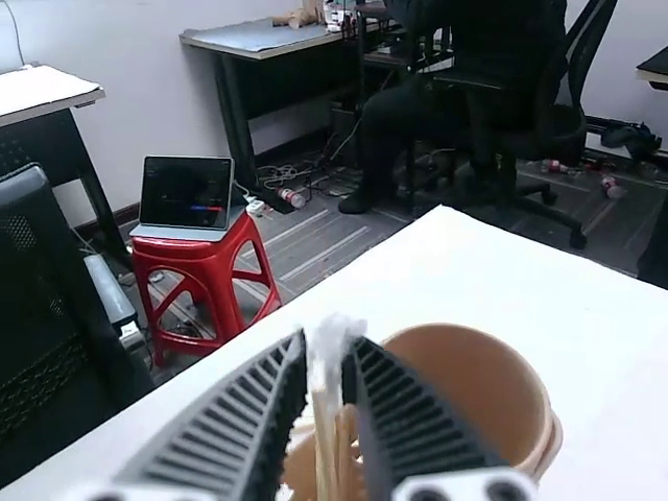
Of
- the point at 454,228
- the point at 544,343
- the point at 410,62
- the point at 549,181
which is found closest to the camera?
the point at 544,343

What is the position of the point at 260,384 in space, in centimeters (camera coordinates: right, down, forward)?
(-1.6, 2.9, 10.4)

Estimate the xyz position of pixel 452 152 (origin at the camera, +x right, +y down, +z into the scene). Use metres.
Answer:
(0.541, -0.452, 2.164)

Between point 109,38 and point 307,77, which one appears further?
point 307,77

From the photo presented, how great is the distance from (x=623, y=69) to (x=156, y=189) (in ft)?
6.754

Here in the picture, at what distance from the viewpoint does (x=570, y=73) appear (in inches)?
62.11

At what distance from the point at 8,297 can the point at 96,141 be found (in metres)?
1.574

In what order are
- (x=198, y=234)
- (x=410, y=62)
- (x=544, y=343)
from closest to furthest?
(x=544, y=343), (x=198, y=234), (x=410, y=62)

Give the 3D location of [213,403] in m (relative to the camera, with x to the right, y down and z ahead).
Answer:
(-0.025, 0.031, 0.097)

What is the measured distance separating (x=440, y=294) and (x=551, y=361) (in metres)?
0.127

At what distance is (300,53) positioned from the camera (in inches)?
84.66

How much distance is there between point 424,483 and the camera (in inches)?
2.95

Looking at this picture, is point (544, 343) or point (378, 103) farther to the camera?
point (378, 103)

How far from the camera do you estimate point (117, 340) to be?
2.100 ft

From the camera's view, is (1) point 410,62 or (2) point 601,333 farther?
(1) point 410,62

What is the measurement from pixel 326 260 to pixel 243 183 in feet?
2.122

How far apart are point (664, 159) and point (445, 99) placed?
121.3 centimetres

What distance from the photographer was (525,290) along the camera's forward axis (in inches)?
19.81

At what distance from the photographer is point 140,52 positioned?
184.7 cm

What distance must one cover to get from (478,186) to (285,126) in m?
1.002

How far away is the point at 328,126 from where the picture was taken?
2525 millimetres

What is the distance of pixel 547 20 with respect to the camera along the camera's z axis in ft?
4.688

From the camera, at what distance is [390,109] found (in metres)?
1.738
